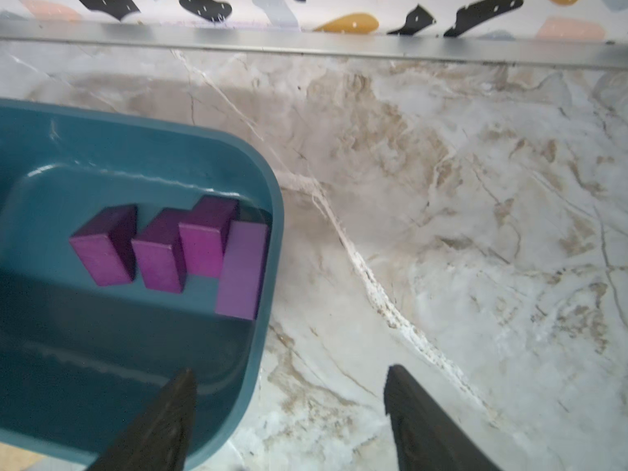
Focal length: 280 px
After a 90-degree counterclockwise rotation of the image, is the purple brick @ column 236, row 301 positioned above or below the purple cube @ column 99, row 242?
above
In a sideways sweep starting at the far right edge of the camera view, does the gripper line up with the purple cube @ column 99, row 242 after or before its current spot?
after
